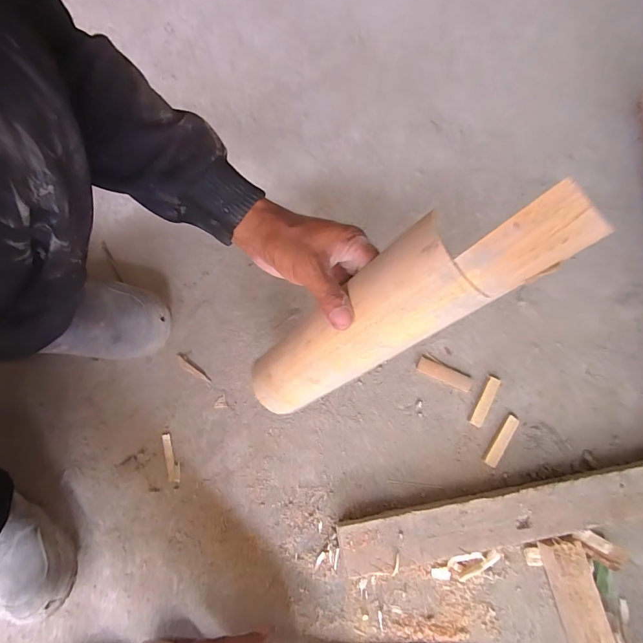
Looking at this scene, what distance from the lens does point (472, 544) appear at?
1.427ft

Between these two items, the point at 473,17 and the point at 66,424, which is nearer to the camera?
the point at 66,424

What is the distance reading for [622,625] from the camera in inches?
17.28

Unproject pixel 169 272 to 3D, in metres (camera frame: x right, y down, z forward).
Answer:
(-0.223, -0.071, 0.540)

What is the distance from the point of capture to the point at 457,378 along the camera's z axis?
20.72 inches

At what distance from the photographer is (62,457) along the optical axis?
44.7 cm

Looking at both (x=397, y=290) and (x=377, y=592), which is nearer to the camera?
(x=397, y=290)

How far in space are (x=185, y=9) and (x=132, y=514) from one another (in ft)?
2.745

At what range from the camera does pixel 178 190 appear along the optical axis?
319mm

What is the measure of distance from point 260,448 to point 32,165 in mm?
385

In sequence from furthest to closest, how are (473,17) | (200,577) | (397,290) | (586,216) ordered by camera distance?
(473,17) > (200,577) > (397,290) > (586,216)

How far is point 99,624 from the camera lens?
40.1 centimetres

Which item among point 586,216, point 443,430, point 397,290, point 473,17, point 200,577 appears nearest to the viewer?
point 586,216

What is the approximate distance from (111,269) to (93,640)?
455 millimetres

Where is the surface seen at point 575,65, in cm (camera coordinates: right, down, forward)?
(44.8, -45.4, 72.7)

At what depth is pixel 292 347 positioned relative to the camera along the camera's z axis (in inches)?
15.04

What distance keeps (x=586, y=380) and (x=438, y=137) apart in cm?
42.0

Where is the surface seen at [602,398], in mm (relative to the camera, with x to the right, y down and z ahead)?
(373, 104, 535)

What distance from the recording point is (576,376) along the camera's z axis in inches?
21.29

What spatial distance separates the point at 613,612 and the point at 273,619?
15.16 inches

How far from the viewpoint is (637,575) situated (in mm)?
466

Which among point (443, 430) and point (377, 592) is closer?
point (377, 592)

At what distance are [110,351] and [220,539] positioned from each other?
269 mm
